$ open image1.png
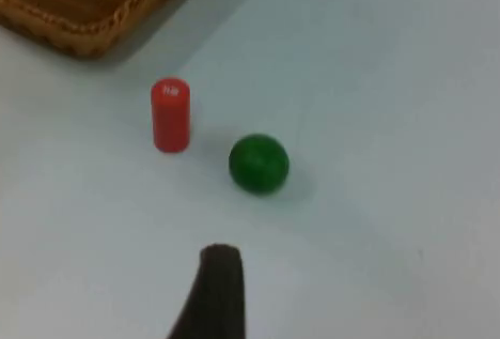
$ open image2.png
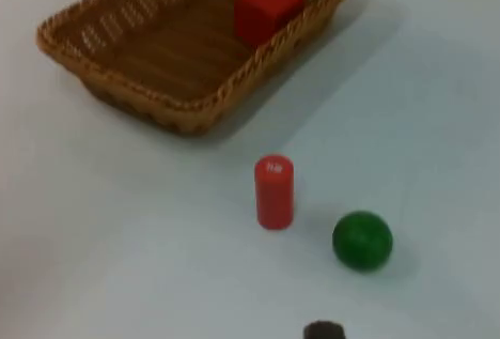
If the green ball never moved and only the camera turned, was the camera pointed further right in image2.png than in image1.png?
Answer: No
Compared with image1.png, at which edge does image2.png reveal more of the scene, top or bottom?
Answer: Top
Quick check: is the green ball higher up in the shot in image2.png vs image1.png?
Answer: No
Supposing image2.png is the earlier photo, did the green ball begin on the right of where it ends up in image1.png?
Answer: Yes
